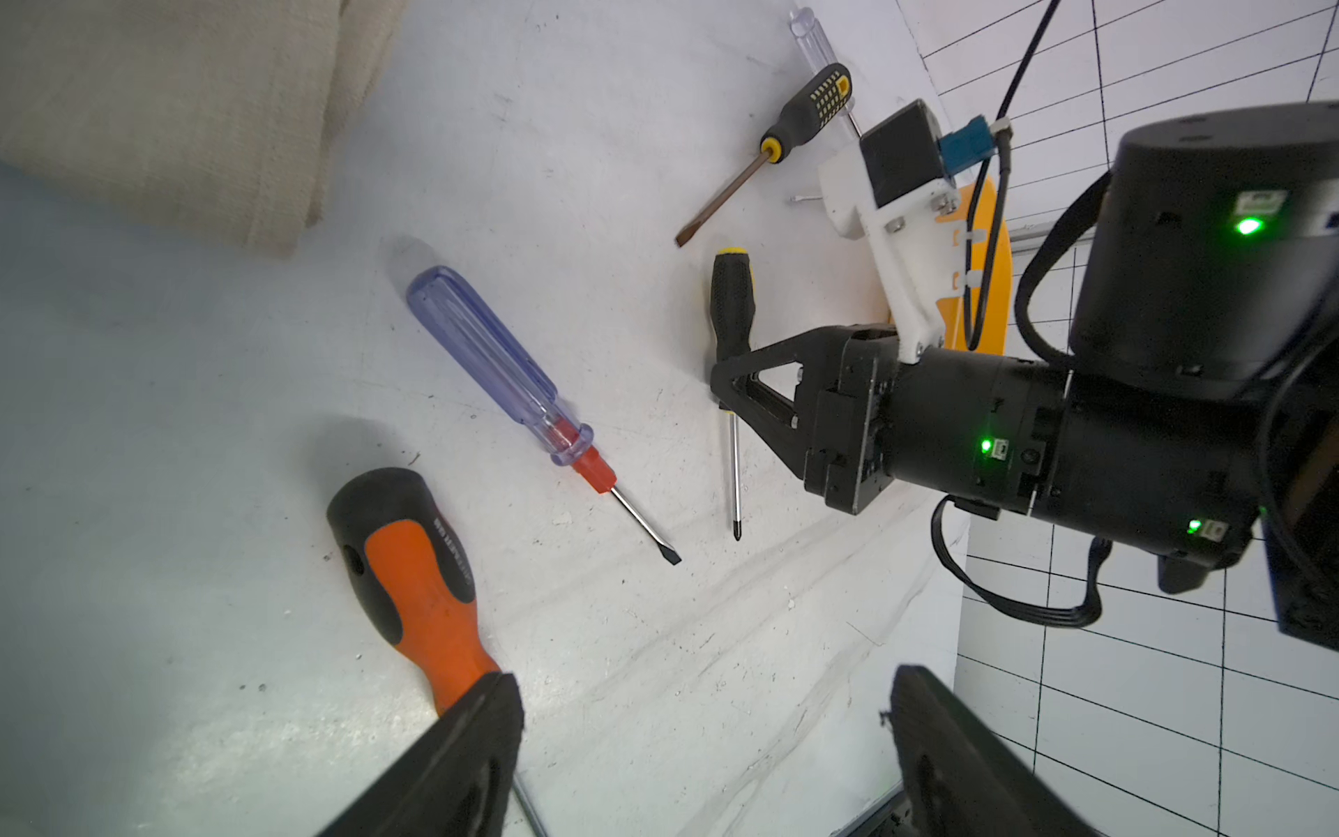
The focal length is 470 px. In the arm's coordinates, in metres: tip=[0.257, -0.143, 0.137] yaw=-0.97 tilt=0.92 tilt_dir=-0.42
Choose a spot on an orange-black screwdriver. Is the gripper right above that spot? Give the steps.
Orange-black screwdriver: at (411, 577)
Spot straight below the gripper: (475, 568)
Offset right in the picture ≈ -0.021 m
Offset up in the picture ≈ 0.005 m
Picture right, in the arm's axes = (cos(yaw), sin(yaw)) = (cos(-0.97), sin(-0.97)) = (0.565, -0.825)
Picture up, in the arm's axes = (-sin(yaw), cos(yaw)) = (0.825, 0.565)
Move = offset right * picture right + offset up * picture up = -0.021 * (0.565, -0.825) + 0.005 * (0.825, 0.565) = (-0.008, 0.020) m
Goal = tip + move = (0.257, -0.143) + (-0.008, 0.020) = (0.249, -0.123) m
Distance to move = sqrt((-0.008)^2 + 0.020^2) = 0.022 m
Lined up (within 0.02 m)? 0.022 >= 0.02, so no
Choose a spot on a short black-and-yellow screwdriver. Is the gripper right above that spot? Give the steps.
Short black-and-yellow screwdriver: at (811, 109)
Spot straight below the gripper: (475, 568)
Offset right in the picture ≈ 0.213 m
Offset up in the picture ≈ 0.227 m
Picture right, in the arm's axes = (cos(yaw), sin(yaw)) = (cos(-0.97), sin(-0.97)) = (0.565, -0.825)
Picture up, in the arm's axes = (-sin(yaw), cos(yaw)) = (0.825, 0.565)
Move = offset right * picture right + offset up * picture up = 0.213 * (0.565, -0.825) + 0.227 * (0.825, 0.565) = (0.308, -0.047) m
Goal = tip + move = (0.257, -0.143) + (0.308, -0.047) = (0.565, -0.190) m
Distance to move = sqrt(0.308^2 + (-0.047)^2) = 0.312 m
Lined up (within 0.02 m)? 0.312 >= 0.02, so no
